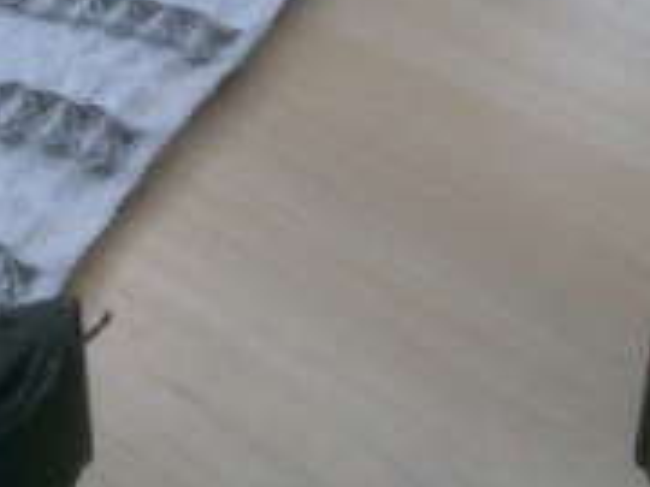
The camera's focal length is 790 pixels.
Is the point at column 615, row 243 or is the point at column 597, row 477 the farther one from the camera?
The more distant is the point at column 615, row 243.

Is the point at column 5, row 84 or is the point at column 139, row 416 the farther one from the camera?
The more distant is the point at column 5, row 84.

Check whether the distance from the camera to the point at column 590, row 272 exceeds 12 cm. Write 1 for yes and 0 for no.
1

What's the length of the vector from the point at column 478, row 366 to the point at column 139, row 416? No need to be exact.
About 6 cm.

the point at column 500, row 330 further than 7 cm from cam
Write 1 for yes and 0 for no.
1

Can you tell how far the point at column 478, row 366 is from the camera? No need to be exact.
Close to 14 cm.

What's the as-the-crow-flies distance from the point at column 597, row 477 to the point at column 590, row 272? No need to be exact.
I get 4 cm.

